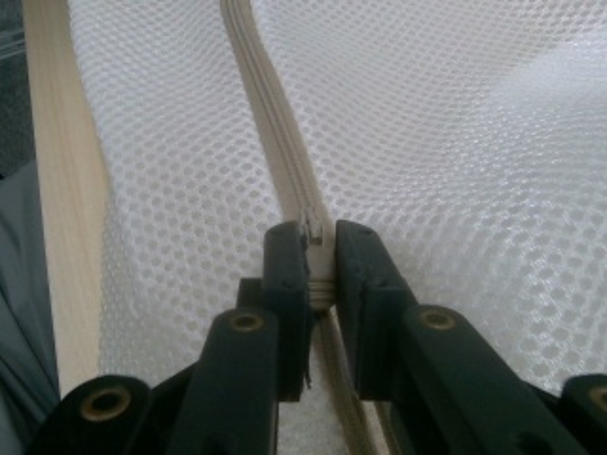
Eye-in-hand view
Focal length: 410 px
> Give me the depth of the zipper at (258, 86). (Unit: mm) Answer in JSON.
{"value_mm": 146}
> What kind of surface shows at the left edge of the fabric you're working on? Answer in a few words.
A light wood-coloured tabletop
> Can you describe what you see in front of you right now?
My two dark gripper fingers are positioned around part of a beige zipper. The zipper runs through a piece of white mesh fabric with small holes, which is spread out and slightly rumpled. A strip of pale wood and some dark grey material are visible along the left side.
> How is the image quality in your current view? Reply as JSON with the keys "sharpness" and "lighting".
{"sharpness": "slightly soft and grainy", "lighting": "fairly even, with a brighter sheen on the right side"}
